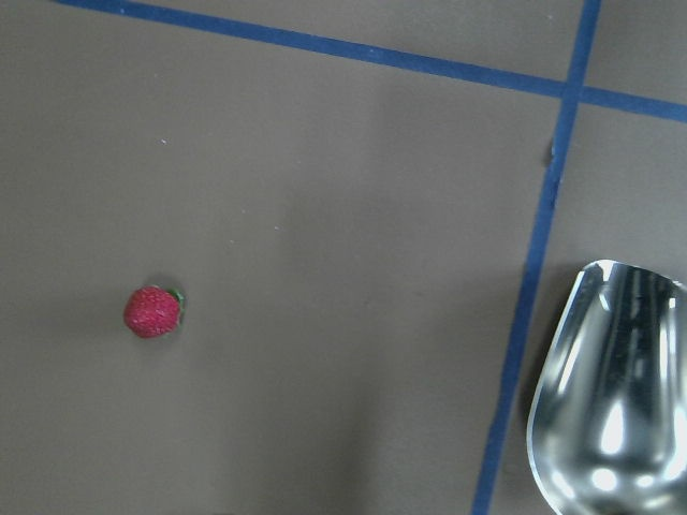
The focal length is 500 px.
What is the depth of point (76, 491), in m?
0.322
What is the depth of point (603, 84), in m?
0.296
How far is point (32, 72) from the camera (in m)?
0.325
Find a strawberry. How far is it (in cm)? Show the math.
Location: (152, 312)
Edges: (124, 307), (181, 318)
Size in pixels = √((181 - 124)² + (318 - 307)²) = 58 px
True size ≈ 3.3 cm
Distance from the camera = focal length × true size / size in pixels = 500 × 3.3 / 58 = 28.4 cm
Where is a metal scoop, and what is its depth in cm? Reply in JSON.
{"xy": [612, 386], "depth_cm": 27.7}
